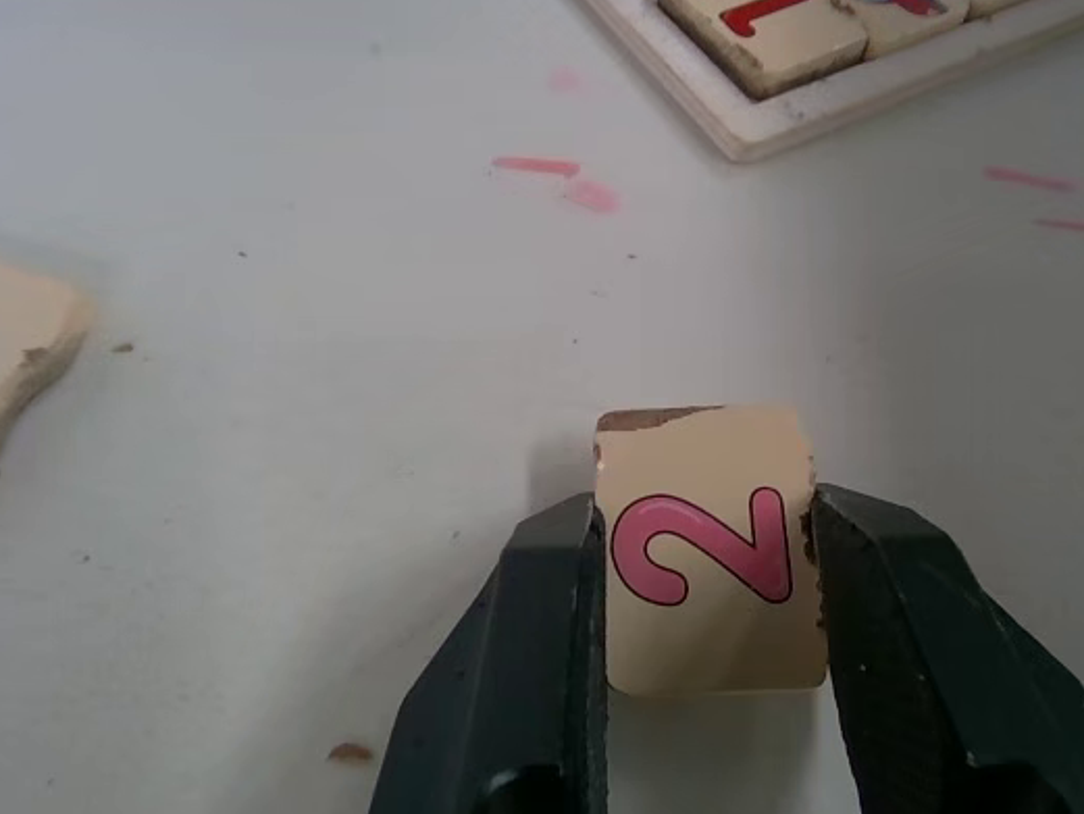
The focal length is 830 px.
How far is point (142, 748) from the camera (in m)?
0.09
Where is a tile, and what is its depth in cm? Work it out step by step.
Pixel: (706, 492)
Endpoints: (699, 408), (719, 693)
Size in the image = sqrt((719 - 699)^2 + (693 - 408)^2) = 286 px
Real size: about 3.4 cm
Depth = focal length * real size / size in the image = 830 * 3.4 / 286 = 9.9 cm
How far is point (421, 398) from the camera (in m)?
0.12
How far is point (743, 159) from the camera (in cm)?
14.5
